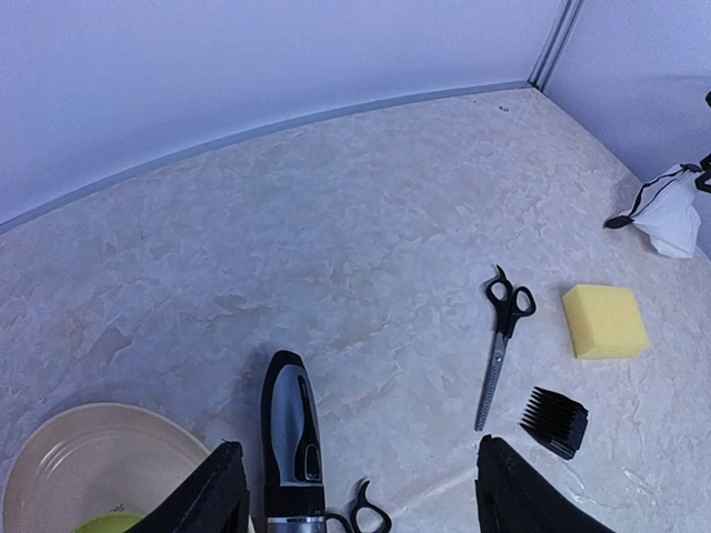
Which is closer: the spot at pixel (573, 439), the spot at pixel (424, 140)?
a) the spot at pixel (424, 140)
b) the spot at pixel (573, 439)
b

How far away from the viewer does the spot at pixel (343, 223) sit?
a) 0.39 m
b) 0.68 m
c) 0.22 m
a

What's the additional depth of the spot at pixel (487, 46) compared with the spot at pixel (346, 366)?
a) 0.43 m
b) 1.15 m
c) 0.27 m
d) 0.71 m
c

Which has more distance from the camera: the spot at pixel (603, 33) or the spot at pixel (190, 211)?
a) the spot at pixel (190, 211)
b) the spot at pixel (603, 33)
b

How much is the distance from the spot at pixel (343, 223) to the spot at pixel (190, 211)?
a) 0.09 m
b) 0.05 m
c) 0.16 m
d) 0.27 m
c

